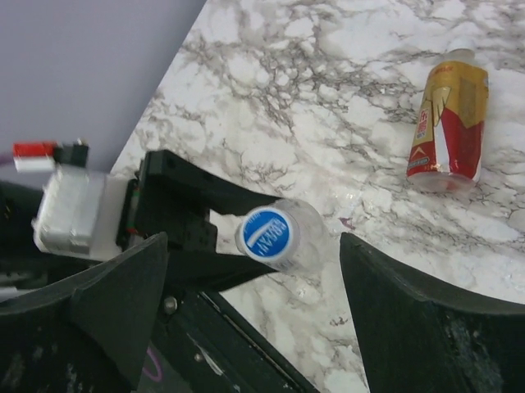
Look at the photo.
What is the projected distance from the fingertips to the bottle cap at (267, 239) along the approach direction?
Looks like 0.009 m.
